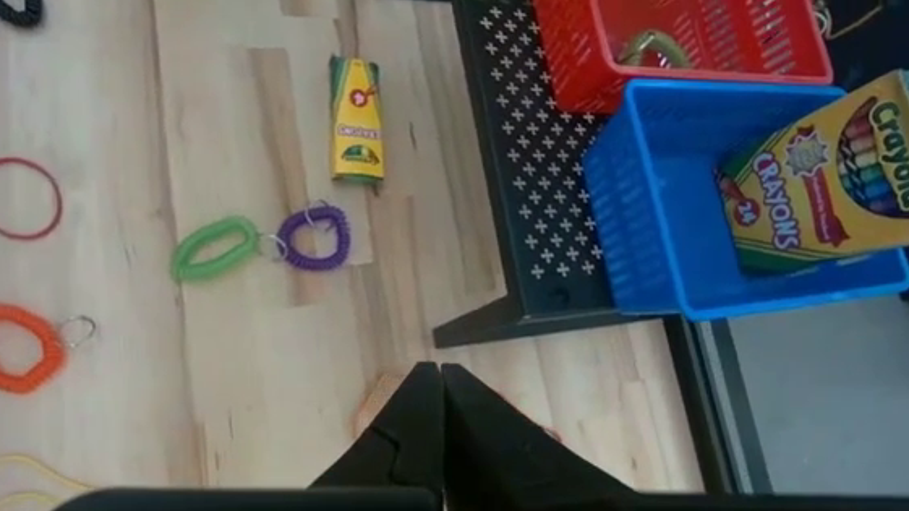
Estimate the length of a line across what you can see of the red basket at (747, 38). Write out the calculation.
Actual size ≈ 15.3 cm
Opposite edges: (546, 55), (827, 55)
Size in the image = 827 − 546 = 281 px
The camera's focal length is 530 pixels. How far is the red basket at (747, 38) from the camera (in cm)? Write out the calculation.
Distance from the camera = focal length × actual size / size in the image = 530 × 15.3 / 281 = 28.9 cm
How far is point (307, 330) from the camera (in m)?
0.365
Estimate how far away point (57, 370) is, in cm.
31.5
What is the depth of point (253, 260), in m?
0.364
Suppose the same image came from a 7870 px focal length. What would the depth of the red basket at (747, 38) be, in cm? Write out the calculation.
Distance from the camera = focal length × actual size / size in the image = 7870 × 15.3 / 281 = 428.5 cm
